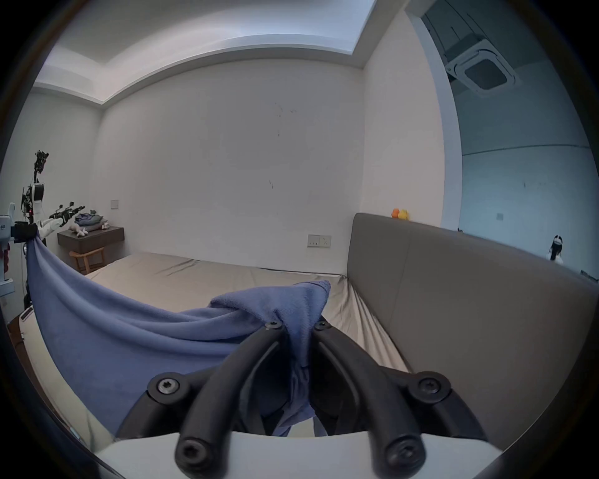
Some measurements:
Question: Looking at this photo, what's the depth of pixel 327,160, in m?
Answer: 1.236 m.

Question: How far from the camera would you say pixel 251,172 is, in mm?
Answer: 1231 mm.

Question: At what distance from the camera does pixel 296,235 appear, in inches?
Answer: 51.6 in.

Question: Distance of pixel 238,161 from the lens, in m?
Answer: 1.213 m.

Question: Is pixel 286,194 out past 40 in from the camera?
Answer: Yes.

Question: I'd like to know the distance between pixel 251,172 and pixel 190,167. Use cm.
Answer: 54.1 cm.

